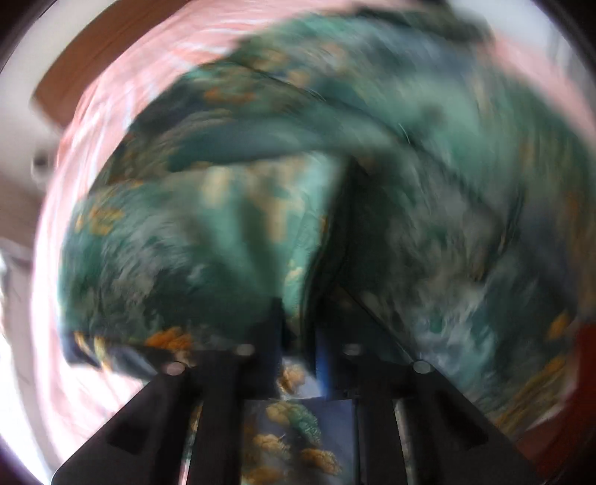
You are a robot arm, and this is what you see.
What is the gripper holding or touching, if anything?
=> The dark green patterned cloth
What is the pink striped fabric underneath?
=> The pink striped fabric is under the green patterned cloth.
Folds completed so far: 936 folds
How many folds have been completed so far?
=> So far, 936 folds have been completed.
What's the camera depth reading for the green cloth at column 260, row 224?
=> 12.9 centimeters
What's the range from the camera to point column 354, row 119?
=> 16.2 centimeters
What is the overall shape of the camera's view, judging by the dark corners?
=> Round, like a circle
